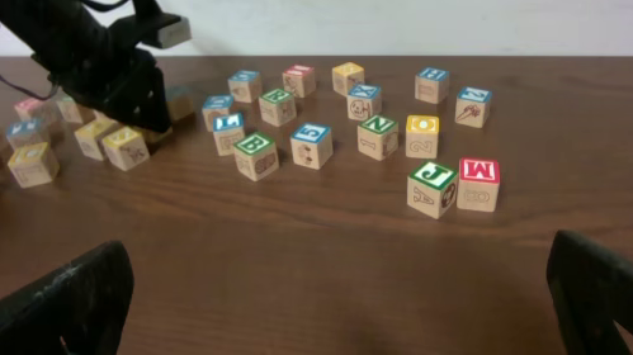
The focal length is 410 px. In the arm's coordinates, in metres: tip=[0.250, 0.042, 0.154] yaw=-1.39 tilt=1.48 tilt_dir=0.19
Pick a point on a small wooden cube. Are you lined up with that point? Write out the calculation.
Small wooden cube: pixel (431, 179)
Where the gripper would land if lowered vertically: below the picture
Gap right in the picture: about 0.066 m
Gap up in the picture: about 0.196 m
Picture right, in the arm's axes = (cos(yaw), sin(yaw)) = (cos(-1.39), sin(-1.39)) = (0.180, -0.984)
Picture up, in the arm's axes = (-sin(yaw), cos(yaw)) = (0.984, 0.180)
Move = gap right * picture right + gap up * picture up = 0.066 * (0.180, -0.984) + 0.196 * (0.984, 0.180) = (0.205, -0.030) m
Goal = tip + move = (0.250, 0.042) + (0.205, -0.030) = (0.455, 0.012) m
Length of the move = sqrt(0.205^2 + (-0.030)^2) = 0.207 m
Lined up (within 0.02 m)? 0.207 >= 0.02, so no
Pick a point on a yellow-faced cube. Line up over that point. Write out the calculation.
Yellow-faced cube: pixel (424, 124)
Where the gripper would land if lowered vertically: below the picture
Gap right in the picture: about 0.075 m
Gap up in the picture: about 0.276 m
Picture right, in the arm's axes = (cos(yaw), sin(yaw)) = (cos(-1.39), sin(-1.39)) = (0.180, -0.984)
Picture up, in the arm's axes = (-sin(yaw), cos(yaw)) = (0.984, 0.180)
Move = gap right * picture right + gap up * picture up = 0.075 * (0.180, -0.984) + 0.276 * (0.984, 0.180) = (0.285, -0.024) m
Goal = tip + move = (0.250, 0.042) + (0.285, -0.024) = (0.535, 0.018) m
Length of the move = sqrt(0.285^2 + (-0.024)^2) = 0.286 m
Lined up to begin with (within 0.02 m)? 0.286 >= 0.02, so no
